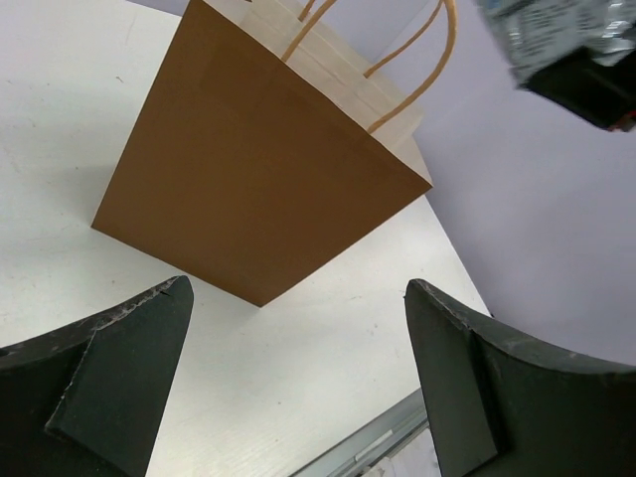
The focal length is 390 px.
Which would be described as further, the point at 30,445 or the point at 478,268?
the point at 478,268

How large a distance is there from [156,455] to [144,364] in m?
0.29

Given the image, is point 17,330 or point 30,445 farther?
point 17,330

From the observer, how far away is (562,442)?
2.32 inches

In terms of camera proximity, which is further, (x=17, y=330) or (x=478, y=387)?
(x=17, y=330)

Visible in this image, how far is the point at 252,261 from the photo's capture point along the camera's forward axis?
406mm

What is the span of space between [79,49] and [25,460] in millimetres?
578

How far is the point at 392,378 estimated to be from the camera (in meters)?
0.55

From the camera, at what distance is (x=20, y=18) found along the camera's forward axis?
47.2 centimetres

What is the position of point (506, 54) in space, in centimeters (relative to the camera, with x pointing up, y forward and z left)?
(12.4, 25.4, -12.9)

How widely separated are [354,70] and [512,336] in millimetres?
285

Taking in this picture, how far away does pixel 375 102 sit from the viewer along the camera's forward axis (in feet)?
1.02

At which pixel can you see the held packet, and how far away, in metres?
(556, 35), 0.237 metres

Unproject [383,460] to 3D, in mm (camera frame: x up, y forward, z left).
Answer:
(-265, 470, -88)

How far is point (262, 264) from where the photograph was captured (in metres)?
0.41

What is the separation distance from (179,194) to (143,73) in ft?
0.99

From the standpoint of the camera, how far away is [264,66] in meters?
0.26

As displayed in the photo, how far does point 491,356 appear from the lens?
7.8 cm
